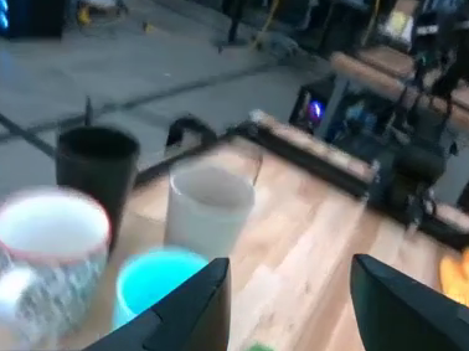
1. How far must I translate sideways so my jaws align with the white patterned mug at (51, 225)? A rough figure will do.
17 centimeters to the left.
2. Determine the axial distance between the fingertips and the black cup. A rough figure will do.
Approximately 24 centimeters.
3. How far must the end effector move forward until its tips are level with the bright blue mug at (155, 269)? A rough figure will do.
Approximately 20 centimeters.
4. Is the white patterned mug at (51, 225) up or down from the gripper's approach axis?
Down.
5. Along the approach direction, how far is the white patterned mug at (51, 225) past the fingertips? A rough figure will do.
Approximately 20 centimeters.
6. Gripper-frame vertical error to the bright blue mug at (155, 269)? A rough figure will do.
11 centimeters down.
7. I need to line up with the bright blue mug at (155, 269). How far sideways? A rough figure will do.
9 centimeters to the left.
